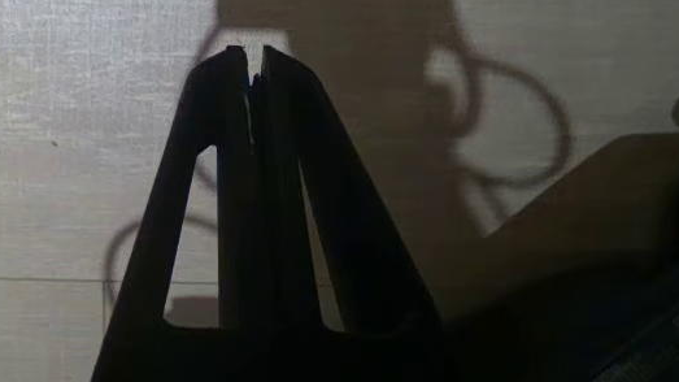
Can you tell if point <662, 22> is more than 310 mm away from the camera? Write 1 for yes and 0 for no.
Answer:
1
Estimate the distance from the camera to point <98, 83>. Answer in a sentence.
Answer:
Point <98, 83> is at a depth of 492 mm.
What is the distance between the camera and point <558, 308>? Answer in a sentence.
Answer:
Point <558, 308> has a depth from the camera of 594 mm.
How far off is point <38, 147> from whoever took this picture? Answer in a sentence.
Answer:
The distance from the camera to point <38, 147> is 500 mm.
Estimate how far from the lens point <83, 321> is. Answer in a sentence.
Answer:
Point <83, 321> has a depth from the camera of 553 mm.
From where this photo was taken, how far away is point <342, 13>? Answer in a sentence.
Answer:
The distance from the camera to point <342, 13> is 502 mm.
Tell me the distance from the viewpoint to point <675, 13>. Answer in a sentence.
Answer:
Point <675, 13> sits 538 mm from the camera.
